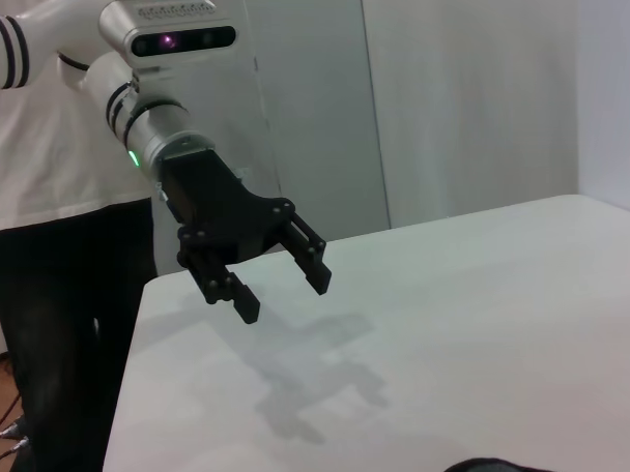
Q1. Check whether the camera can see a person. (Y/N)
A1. Y.

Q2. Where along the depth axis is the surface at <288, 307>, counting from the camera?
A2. Around 64.1 centimeters.

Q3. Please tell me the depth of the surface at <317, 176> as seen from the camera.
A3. The camera is 200.6 centimeters from the surface at <317, 176>.

